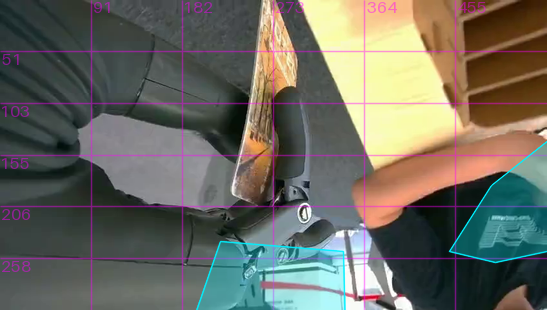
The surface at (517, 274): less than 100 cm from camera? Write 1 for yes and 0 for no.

1

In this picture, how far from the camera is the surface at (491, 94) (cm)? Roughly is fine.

22

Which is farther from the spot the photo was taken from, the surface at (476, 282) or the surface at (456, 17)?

surface at (476, 282)

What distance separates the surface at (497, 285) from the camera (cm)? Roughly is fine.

66

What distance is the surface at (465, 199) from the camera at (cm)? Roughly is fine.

72

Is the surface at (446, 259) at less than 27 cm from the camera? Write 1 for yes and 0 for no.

0

